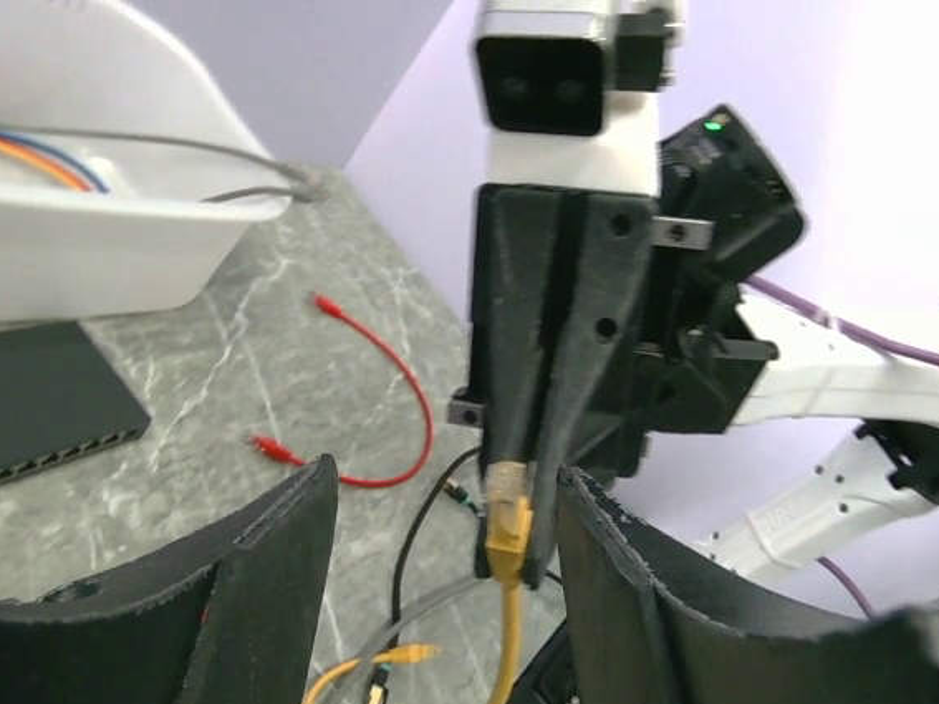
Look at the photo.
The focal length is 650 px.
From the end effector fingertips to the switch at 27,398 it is 0.392 meters.
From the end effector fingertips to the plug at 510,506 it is 0.028 meters.
